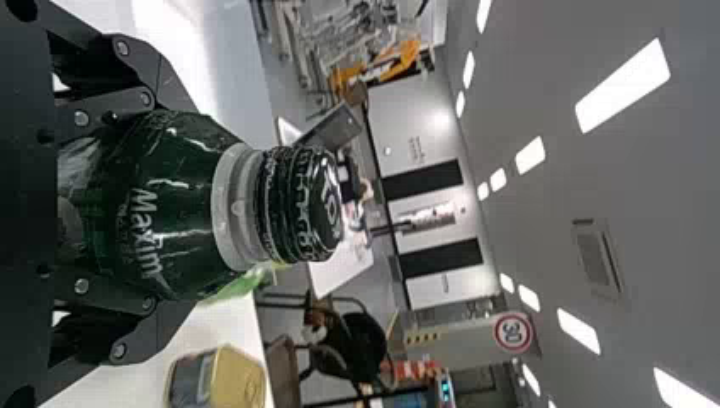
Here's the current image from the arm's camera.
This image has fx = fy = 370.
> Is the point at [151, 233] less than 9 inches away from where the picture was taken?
yes
